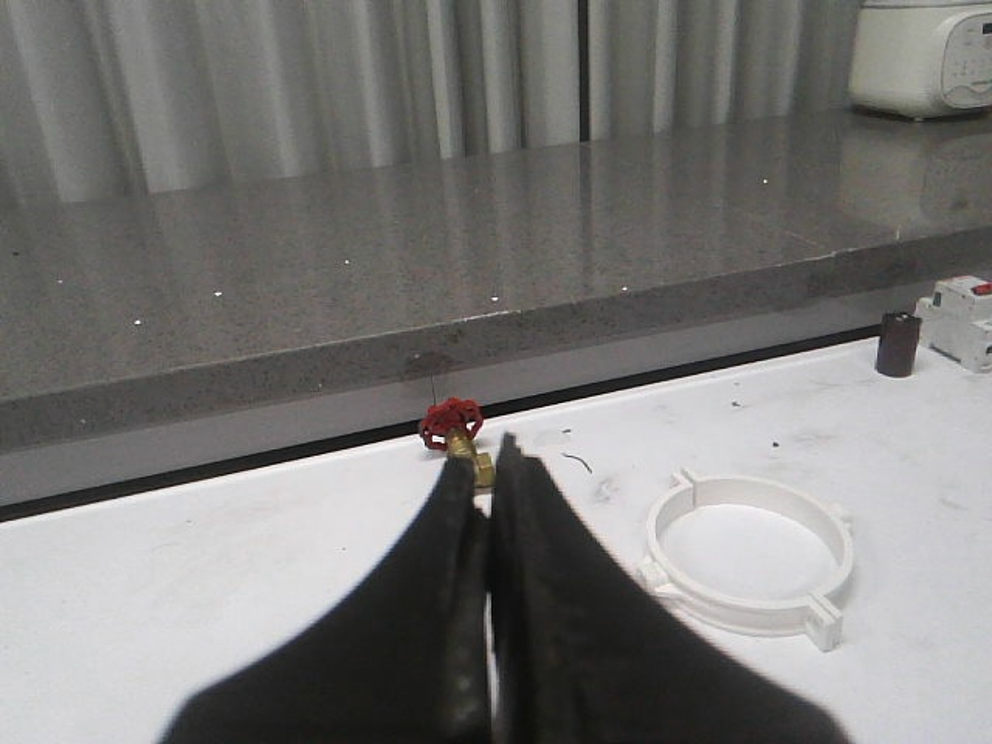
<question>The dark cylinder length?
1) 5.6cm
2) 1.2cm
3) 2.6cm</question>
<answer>1)</answer>
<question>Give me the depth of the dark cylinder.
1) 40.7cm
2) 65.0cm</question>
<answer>2)</answer>
